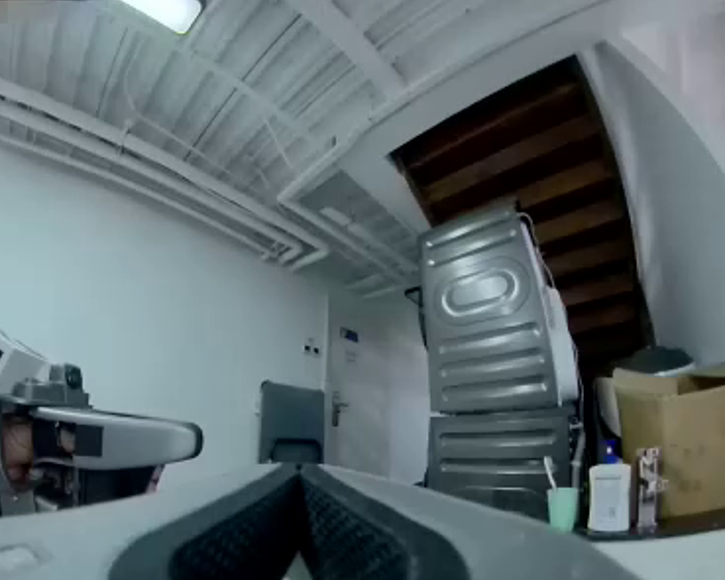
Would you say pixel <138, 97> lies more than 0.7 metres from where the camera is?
Yep

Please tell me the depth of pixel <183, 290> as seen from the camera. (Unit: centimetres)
About 186.4 centimetres.

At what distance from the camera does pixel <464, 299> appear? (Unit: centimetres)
It's about 122.9 centimetres away.

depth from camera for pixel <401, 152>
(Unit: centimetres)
Roughly 201.6 centimetres from the viewpoint.

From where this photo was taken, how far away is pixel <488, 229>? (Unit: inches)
Approximately 50.0 inches.

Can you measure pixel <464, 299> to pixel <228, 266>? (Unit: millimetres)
Close to 1827 millimetres.

